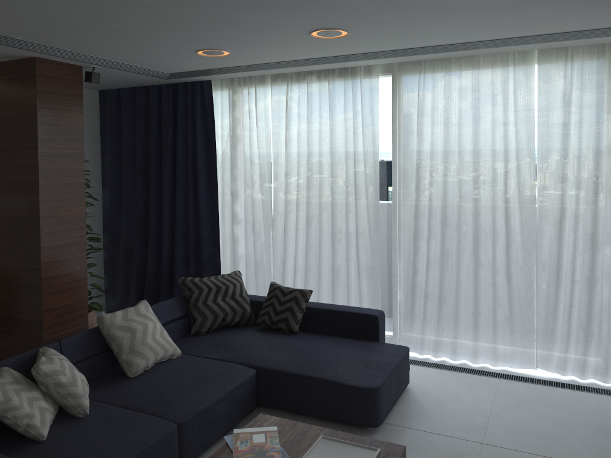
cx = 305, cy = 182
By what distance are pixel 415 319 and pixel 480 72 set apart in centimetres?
216

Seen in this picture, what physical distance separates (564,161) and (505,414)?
1.88 metres

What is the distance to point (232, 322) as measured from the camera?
4.37m

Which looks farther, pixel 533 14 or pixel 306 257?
pixel 306 257

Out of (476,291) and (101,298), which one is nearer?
(476,291)

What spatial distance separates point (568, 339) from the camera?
4.07 m

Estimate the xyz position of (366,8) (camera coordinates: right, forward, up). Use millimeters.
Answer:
(342, 2947, 970)

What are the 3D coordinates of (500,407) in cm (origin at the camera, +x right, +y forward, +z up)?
(134, 363, -155)

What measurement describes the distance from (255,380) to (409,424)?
1.04 m

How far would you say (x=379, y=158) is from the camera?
4.85 metres

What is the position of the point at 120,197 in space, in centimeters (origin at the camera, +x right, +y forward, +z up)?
(-212, 602, -17)

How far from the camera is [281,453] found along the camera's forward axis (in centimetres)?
244

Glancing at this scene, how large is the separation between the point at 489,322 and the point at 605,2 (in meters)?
2.60

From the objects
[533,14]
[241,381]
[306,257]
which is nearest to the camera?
[533,14]

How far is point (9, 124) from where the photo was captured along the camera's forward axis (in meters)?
4.31

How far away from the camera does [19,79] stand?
4236mm

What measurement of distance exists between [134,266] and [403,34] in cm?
400

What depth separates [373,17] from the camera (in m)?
3.13

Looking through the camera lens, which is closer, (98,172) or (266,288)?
(266,288)

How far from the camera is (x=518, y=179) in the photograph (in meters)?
4.18

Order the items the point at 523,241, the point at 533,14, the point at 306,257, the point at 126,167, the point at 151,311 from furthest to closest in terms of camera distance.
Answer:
the point at 126,167
the point at 306,257
the point at 523,241
the point at 151,311
the point at 533,14

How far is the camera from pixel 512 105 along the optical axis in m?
4.21

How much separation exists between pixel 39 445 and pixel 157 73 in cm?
330
